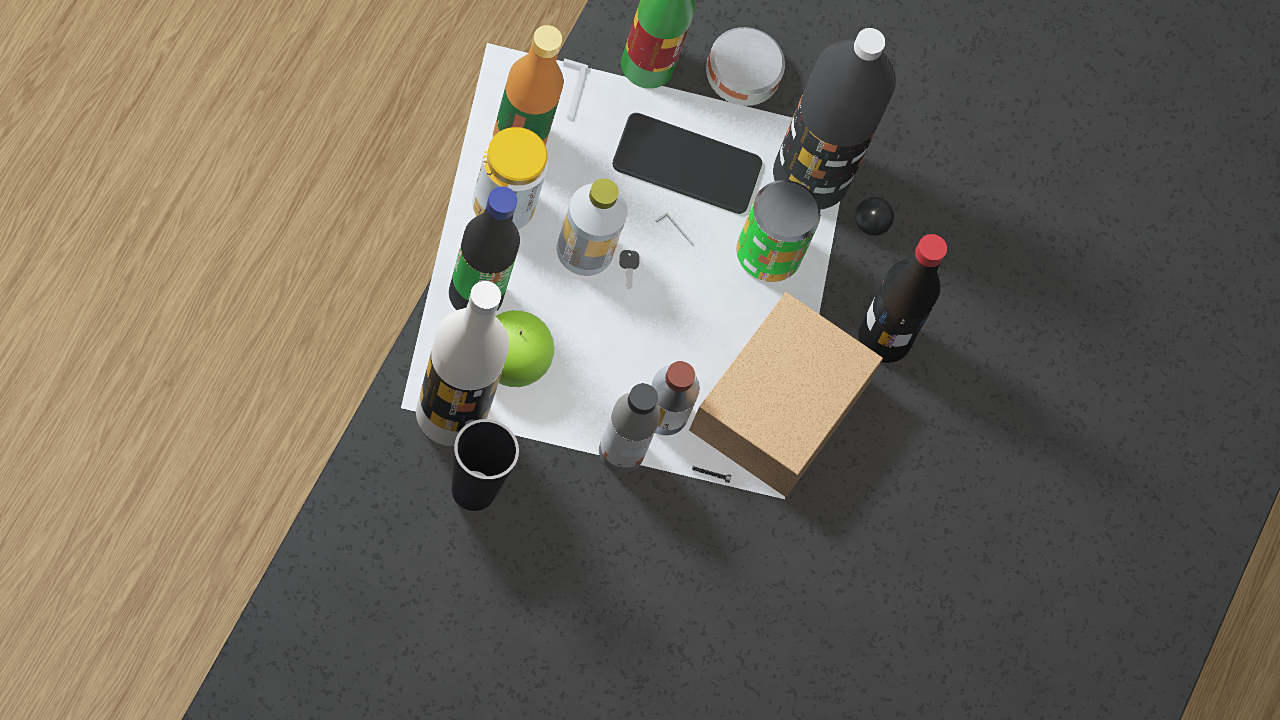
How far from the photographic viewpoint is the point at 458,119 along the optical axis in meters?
5.182

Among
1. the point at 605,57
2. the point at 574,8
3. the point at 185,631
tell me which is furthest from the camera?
the point at 574,8

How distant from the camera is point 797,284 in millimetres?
4195

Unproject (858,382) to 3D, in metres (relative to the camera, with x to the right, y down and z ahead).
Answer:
(0.234, 0.024, 4.085)

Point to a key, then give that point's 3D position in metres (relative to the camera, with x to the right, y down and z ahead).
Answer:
(629, 264), at (-0.011, -0.104, 4.170)

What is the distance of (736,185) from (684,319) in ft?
0.569

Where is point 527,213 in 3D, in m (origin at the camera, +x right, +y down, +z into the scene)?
(-0.122, -0.158, 4.135)

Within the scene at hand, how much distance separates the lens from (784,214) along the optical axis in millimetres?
4103

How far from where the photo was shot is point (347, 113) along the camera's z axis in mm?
5159

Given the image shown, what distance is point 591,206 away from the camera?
13.293 feet

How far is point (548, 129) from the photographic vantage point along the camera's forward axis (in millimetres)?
4157

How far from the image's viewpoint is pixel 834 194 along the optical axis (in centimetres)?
421.0

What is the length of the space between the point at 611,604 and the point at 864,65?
623 millimetres

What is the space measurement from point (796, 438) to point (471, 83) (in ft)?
4.296

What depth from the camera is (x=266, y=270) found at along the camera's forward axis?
504.6cm

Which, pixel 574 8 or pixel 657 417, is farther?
pixel 574 8

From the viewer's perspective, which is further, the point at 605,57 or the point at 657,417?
the point at 605,57

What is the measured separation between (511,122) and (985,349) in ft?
1.896
